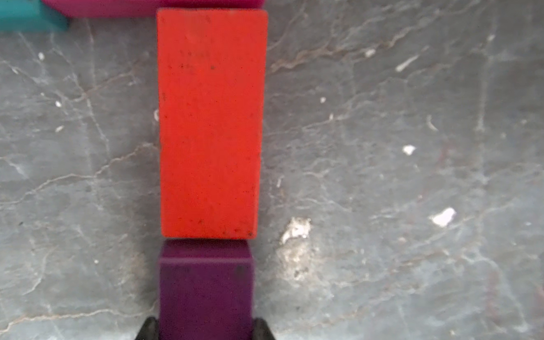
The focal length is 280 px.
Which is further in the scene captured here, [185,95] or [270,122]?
[270,122]

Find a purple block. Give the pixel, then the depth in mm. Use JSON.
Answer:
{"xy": [205, 301], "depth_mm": 78}

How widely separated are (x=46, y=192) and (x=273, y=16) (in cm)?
9.5

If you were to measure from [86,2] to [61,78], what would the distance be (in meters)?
0.026

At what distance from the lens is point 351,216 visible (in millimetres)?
107

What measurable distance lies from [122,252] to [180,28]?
2.92 inches

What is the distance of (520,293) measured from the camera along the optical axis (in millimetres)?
127

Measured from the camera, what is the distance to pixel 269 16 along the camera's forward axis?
0.290 feet

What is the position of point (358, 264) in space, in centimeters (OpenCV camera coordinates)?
(3.0, 3.2, 11.1)

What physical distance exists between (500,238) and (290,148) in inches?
3.26

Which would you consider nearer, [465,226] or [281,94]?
[281,94]

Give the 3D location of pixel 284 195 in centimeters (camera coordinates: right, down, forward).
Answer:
(0.3, 0.8, 10.1)

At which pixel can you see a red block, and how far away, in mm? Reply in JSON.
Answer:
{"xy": [209, 121], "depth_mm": 75}

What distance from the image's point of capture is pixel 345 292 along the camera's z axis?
0.371 feet

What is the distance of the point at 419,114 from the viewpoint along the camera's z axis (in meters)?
0.105

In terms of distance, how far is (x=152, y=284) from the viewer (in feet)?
0.319

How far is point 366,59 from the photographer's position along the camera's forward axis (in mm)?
97

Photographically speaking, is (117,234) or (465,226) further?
(465,226)

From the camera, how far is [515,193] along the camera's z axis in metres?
0.117
